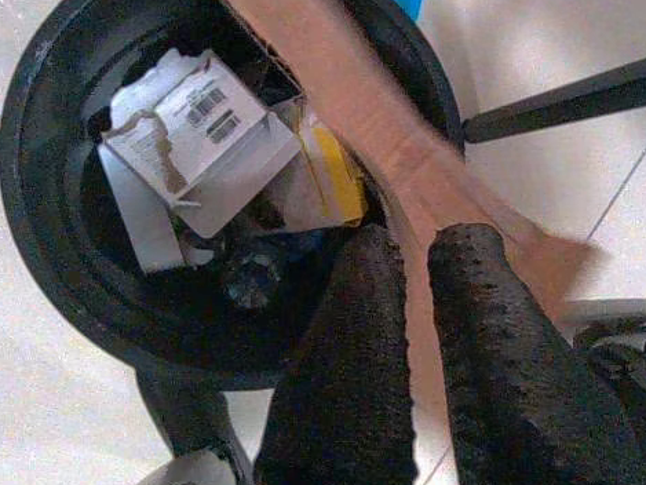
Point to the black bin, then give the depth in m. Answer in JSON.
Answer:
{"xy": [48, 256], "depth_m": 0.326}

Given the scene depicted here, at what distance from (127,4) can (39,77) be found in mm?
78

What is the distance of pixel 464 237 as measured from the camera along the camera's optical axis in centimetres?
8.8

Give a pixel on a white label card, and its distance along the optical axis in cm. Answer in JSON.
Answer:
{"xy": [200, 134], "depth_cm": 40.7}

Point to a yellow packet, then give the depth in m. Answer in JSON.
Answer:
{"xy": [331, 170], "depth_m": 0.428}

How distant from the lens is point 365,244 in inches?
3.54

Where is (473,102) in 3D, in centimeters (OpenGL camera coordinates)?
(16.4, 15.3, -59.6)

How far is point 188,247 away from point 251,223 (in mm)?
52

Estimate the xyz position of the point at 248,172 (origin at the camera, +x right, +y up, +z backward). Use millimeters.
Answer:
(-55, 52, -424)

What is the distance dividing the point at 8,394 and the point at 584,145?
2.131ft

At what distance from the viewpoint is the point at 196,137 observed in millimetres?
407

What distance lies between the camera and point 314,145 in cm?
42.5

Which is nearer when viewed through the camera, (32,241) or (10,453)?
(32,241)

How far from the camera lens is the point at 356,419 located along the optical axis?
0.06 meters

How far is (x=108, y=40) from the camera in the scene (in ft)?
1.21

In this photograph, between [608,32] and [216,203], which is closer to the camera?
[216,203]

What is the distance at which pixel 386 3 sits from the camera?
34.1 centimetres

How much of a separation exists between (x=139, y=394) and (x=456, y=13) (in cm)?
50.5

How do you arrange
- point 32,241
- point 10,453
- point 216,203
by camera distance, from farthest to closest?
point 10,453 → point 216,203 → point 32,241

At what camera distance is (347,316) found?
2.79 inches
